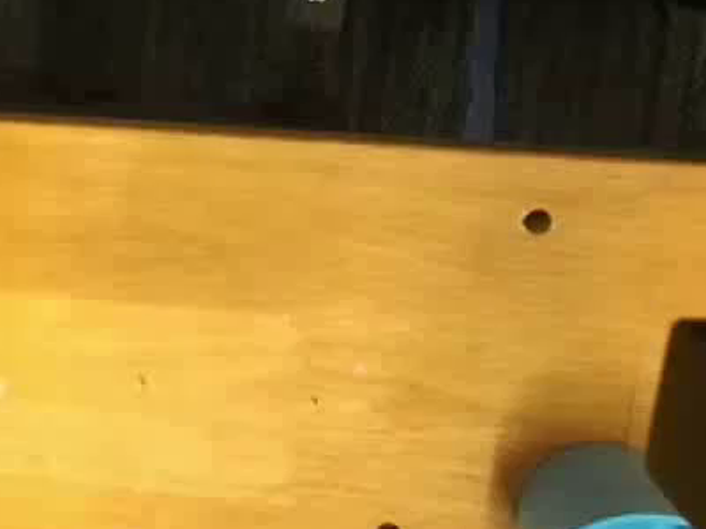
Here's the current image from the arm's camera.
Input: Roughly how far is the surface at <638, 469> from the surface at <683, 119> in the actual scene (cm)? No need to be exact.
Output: ~83 cm
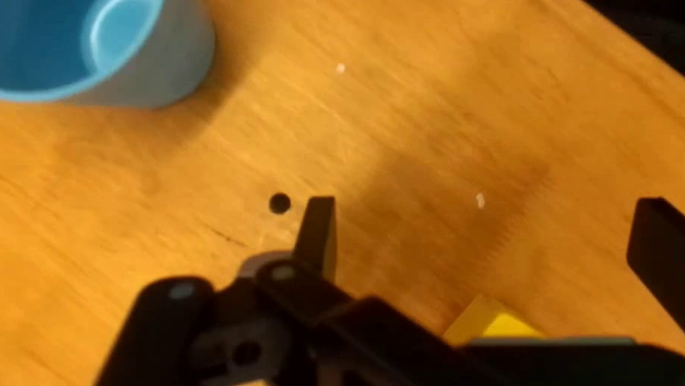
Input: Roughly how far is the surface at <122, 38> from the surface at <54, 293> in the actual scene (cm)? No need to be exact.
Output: ~12 cm
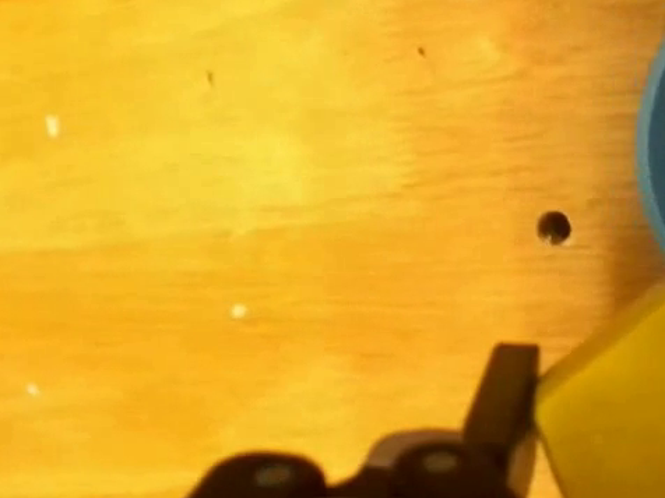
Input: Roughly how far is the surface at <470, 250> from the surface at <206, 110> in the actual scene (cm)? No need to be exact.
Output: ~10 cm
